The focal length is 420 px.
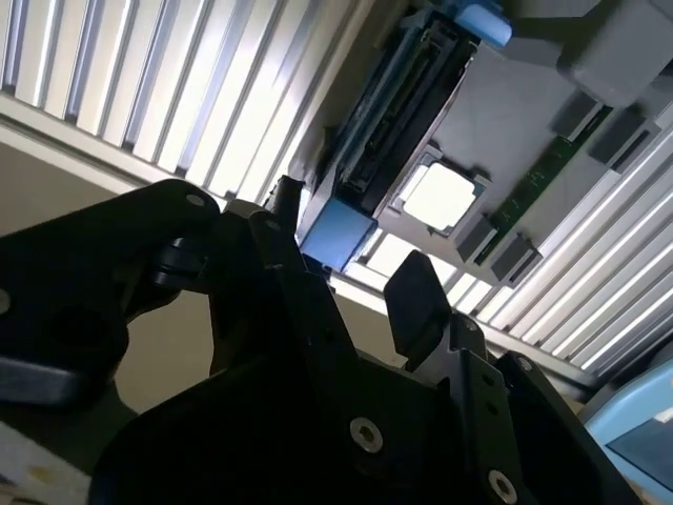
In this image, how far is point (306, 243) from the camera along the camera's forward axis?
0.534ft

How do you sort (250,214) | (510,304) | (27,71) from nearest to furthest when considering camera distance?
(250,214) → (27,71) → (510,304)

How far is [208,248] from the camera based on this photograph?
0.101m

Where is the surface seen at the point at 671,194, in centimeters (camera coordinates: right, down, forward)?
(25.9, -4.3, 31.7)

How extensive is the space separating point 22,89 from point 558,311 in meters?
0.467

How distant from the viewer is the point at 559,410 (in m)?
0.099

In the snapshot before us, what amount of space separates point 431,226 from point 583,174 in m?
0.118

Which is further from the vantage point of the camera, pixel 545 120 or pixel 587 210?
pixel 587 210

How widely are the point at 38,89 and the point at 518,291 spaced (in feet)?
1.340

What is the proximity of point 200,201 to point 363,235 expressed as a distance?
0.071 meters

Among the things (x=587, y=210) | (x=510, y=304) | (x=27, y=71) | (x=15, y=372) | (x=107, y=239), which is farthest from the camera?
(x=510, y=304)

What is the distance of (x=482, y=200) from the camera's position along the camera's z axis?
0.310 meters

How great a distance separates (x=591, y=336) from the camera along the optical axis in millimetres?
395

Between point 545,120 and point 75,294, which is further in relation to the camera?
point 545,120

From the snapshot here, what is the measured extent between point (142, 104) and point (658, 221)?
405 millimetres

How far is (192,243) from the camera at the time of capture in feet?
0.322

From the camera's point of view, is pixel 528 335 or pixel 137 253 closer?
pixel 137 253

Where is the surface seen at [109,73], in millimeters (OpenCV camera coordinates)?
(-154, -121, 282)

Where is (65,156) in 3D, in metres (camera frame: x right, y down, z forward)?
(-0.203, -0.071, 0.312)

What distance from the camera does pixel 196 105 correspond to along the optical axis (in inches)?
11.51

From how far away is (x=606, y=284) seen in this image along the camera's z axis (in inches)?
14.29

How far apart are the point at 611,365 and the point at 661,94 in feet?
0.876

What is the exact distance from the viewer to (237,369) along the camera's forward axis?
0.076m
